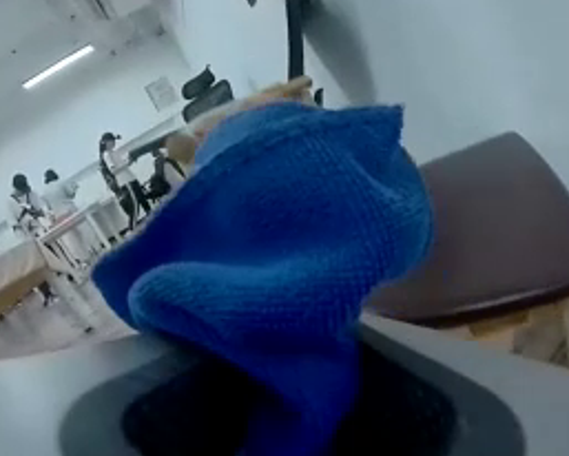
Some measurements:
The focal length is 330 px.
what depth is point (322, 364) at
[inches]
3 in

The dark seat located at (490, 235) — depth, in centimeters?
34 cm

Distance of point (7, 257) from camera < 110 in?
Yes

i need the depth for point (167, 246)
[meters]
0.09 m

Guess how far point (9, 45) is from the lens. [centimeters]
355 cm

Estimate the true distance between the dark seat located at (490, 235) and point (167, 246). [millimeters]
356 mm

